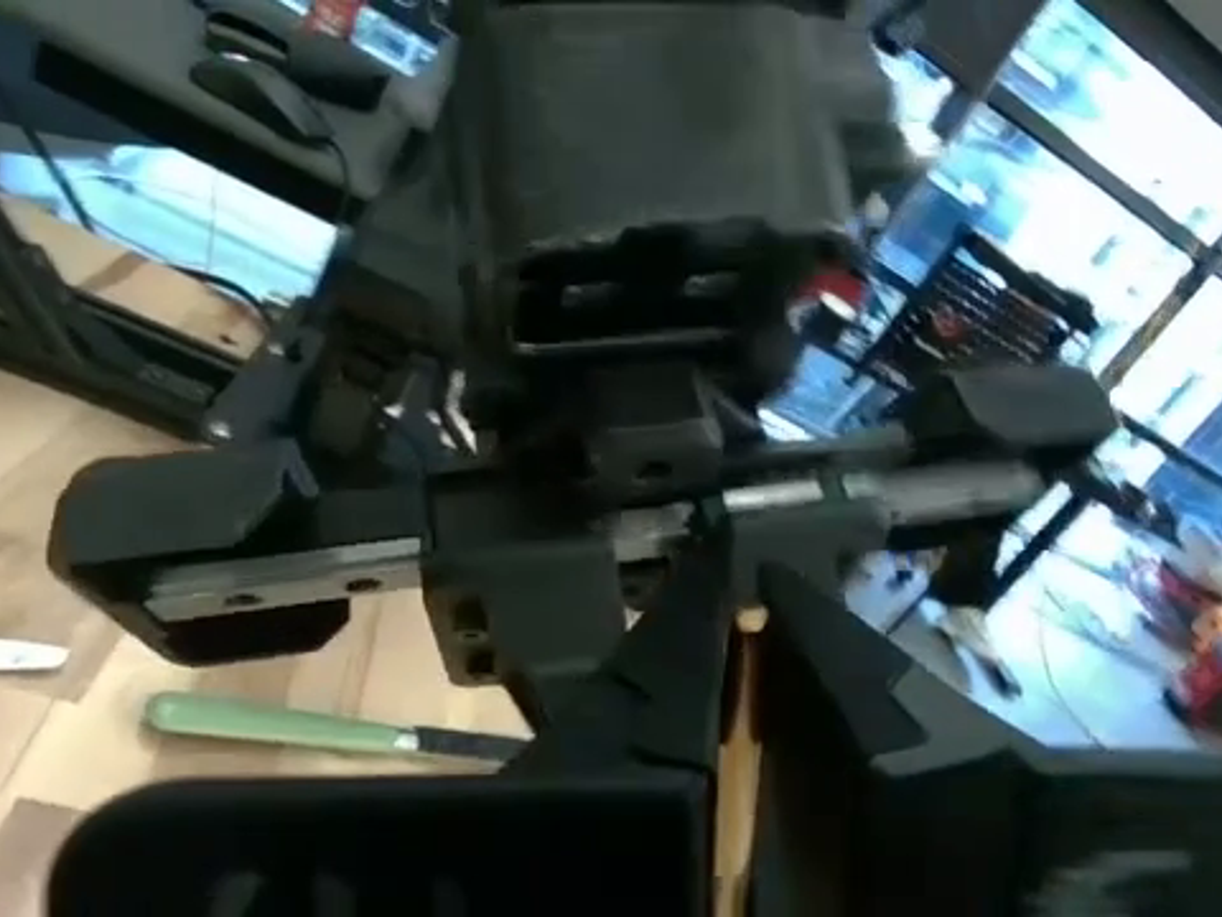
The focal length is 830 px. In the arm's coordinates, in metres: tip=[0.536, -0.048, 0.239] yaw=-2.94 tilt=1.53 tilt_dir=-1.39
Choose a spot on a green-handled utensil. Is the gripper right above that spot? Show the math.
Green-handled utensil: pixel (192, 714)
Going straight down, the gripper lands: below the picture
Error right in the picture ≈ -0.086 m
Error up in the picture ≈ 0.158 m
Picture right, in the arm's axes = (cos(yaw), sin(yaw)) = (cos(-2.94), sin(-2.94)) = (-0.980, -0.200)
Picture up, in the arm's axes = (-sin(yaw), cos(yaw)) = (0.200, -0.980)
Move = error right × picture right + error up × picture up = -0.086 × (-0.980, -0.200) + 0.158 × (0.200, -0.980) = (0.116, -0.138) m
Goal = tip + move = (0.536, -0.048) + (0.116, -0.138) = (0.652, -0.186) m
Length of the move = √(0.116² + (-0.138)²) = 0.180 m
Lined up (within 0.02 m)? 0.180 ≥ 0.02, so no
